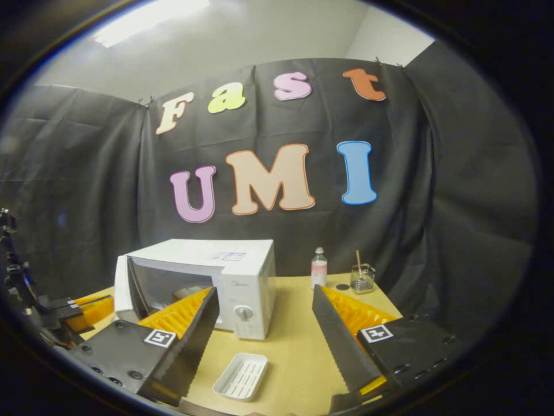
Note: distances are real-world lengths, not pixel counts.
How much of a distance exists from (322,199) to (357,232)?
0.225m

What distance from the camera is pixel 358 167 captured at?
2.363 feet

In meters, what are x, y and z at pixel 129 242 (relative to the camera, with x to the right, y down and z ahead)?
(-0.916, 0.244, 0.866)

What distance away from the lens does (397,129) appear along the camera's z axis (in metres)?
0.667

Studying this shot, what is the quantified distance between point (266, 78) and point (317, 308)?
1.099m

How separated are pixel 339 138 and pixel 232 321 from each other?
83.2 centimetres

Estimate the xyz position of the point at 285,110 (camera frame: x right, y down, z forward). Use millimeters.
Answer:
(48, -515, 756)

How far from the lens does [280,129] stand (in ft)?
2.501

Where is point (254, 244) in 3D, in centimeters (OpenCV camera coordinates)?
(-7.0, 13.0, 56.4)

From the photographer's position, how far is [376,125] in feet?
2.262

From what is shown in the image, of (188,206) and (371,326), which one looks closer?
(371,326)

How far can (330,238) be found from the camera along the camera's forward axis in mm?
759

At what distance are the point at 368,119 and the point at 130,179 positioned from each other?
1.386 meters

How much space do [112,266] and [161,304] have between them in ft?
2.189

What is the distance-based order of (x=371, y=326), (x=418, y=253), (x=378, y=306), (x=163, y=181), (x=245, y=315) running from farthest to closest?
1. (x=163, y=181)
2. (x=418, y=253)
3. (x=378, y=306)
4. (x=245, y=315)
5. (x=371, y=326)

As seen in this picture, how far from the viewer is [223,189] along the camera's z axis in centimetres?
81.6

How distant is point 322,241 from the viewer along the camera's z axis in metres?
0.765

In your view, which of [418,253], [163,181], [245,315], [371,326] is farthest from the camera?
[163,181]

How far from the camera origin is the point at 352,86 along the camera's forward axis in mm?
689

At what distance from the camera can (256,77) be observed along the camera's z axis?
77.7 centimetres

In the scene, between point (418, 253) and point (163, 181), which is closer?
point (418, 253)

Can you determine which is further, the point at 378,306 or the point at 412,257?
the point at 412,257

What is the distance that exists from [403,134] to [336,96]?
381 mm
